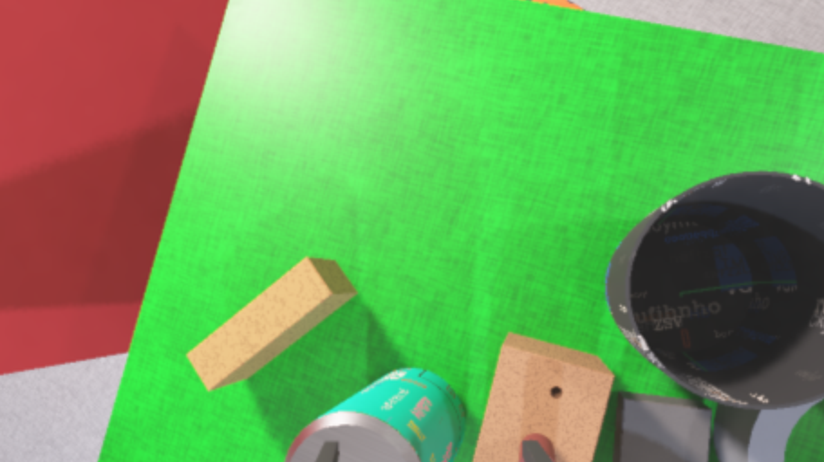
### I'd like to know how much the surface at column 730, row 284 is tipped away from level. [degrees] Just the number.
0

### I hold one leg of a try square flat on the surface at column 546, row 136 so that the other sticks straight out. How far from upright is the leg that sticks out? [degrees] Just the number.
0

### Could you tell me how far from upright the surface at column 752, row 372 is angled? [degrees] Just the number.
2

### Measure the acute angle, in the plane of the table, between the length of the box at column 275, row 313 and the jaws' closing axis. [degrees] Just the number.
36

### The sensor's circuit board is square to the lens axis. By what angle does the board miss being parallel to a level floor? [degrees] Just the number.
15

